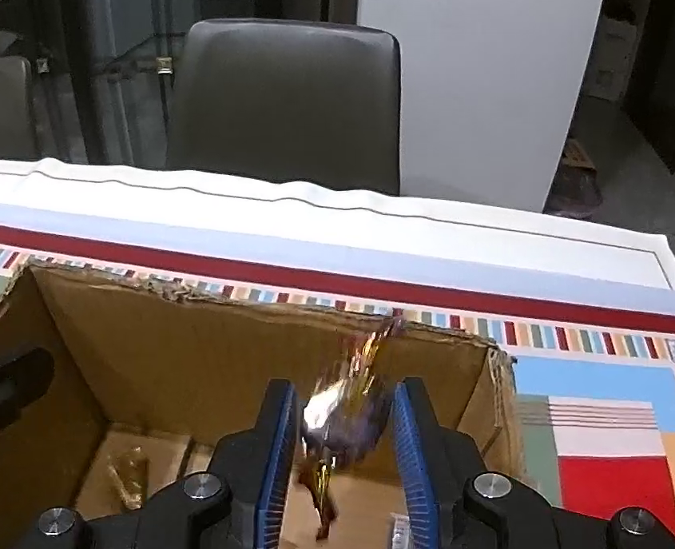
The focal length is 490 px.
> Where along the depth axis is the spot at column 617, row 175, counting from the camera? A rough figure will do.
212cm
